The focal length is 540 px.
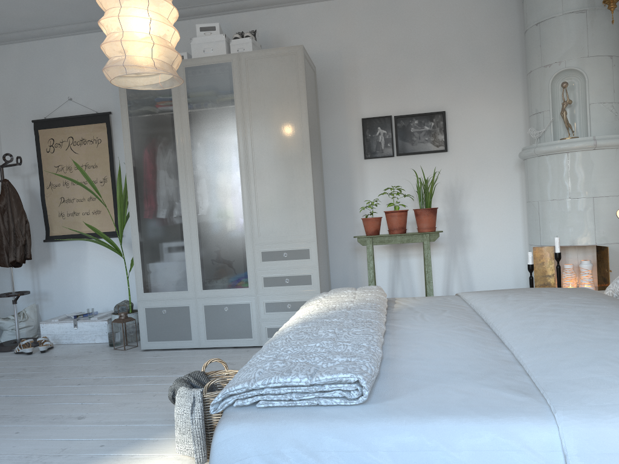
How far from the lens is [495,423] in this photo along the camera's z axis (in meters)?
1.07

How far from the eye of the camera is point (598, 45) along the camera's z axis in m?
3.53

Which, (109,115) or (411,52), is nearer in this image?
(411,52)

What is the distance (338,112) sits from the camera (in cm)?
455

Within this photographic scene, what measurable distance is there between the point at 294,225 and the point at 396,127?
129 cm

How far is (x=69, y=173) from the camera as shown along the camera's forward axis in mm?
4937

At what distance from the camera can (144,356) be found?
13.1ft

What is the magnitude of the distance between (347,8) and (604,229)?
105 inches

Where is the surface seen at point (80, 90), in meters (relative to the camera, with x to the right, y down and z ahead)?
(-2.09, -1.38, 4.91)

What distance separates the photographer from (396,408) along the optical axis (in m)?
1.15

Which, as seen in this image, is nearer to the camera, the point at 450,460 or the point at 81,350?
the point at 450,460

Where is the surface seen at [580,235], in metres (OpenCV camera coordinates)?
(1.81, -0.04, 3.58)

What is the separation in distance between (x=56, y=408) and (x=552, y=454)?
2.73 meters

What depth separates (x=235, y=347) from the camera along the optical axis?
4.08 m

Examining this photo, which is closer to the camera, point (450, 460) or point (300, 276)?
point (450, 460)

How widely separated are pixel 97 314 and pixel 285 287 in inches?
78.0

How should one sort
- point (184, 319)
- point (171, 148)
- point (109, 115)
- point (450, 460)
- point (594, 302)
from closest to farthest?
point (450, 460) < point (594, 302) < point (184, 319) < point (109, 115) < point (171, 148)

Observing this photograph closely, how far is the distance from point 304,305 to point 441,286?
2.44 meters

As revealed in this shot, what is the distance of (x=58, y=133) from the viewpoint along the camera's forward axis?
16.2ft

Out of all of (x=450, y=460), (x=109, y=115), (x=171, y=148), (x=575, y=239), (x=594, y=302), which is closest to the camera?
(x=450, y=460)

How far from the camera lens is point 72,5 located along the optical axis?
14.4 ft

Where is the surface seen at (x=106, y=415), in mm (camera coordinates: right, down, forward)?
(-1054, 903, 2786)

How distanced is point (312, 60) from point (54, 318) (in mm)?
3221
